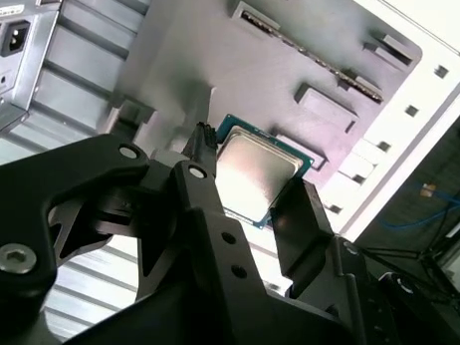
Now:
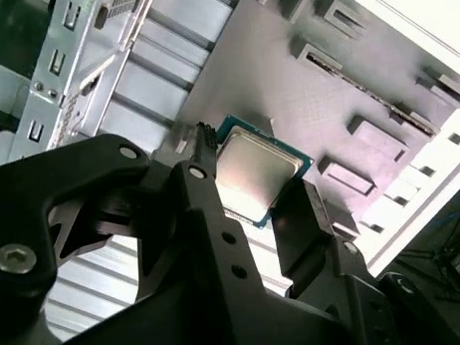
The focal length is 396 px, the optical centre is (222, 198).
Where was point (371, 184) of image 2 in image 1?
[323, 159]
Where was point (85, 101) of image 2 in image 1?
[9, 64]
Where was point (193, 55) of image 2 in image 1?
[127, 19]
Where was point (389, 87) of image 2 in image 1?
[335, 51]
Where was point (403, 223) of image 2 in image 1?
[361, 203]
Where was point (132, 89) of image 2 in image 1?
[66, 56]
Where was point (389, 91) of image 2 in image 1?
[335, 56]
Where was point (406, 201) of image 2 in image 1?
[363, 179]
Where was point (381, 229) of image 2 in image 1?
[339, 210]
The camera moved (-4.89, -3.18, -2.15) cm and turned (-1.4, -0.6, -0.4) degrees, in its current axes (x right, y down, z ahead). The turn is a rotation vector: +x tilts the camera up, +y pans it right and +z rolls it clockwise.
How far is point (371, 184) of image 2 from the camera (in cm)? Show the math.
In image 1: (323, 159)
Lens distortion: small
Corrected for the turn = (323, 159) rotated by (1.4, 0.6, 0.4) degrees = (328, 150)
Disparity in x = 328 - 371 = -43 px
Pixels from centre = 328 - 222 = 106 px
Depth = (focal length * move right - pixels from centre * move ahead) / disparity = (396 * (-4.89) - 106 * (-2.15)) / (-43) = (-1936.44 - (-227.9)) / (-43) = -1708.54 / (-43) = 39.7 cm
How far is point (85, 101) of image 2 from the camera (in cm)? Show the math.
In image 1: (9, 64)
Lens distortion: small
Corrected for the turn = (9, 64) rotated by (1.4, 0.6, 0.4) degrees = (13, 52)
Disparity in x = 13 - 85 = -72 px
Pixels from centre = 13 - 222 = -209 px
Depth = (focal length * move right - pixels from centre * move ahead) / disparity = (396 * (-4.89) - (-209) * (-2.15)) / (-72) = (-1936.44 - 449.35) / (-72) = -2385.79 / (-72) = 33.1 cm
